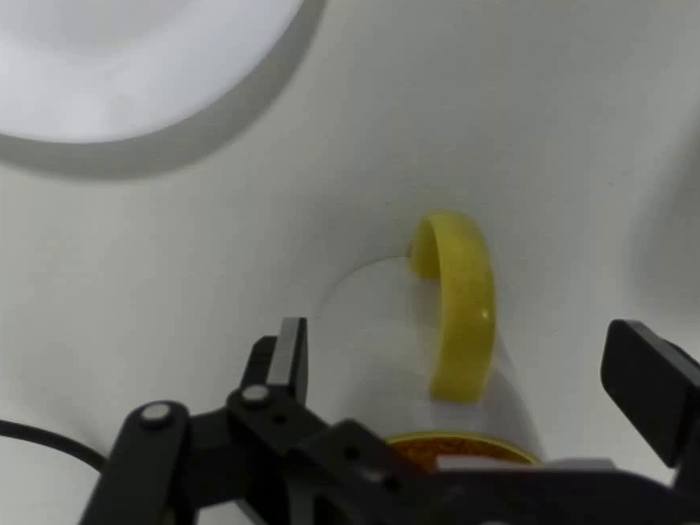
**What is the distance between point (x=696, y=259) and point (x=590, y=175), measured point to point? (Unit: cm)**
Around 6.5 cm

**How far off is the counter at pixel (x=121, y=304) from whoever took this picture? (Unit: cm)
(Use null if it's out of view.)**
Around 24.1 cm

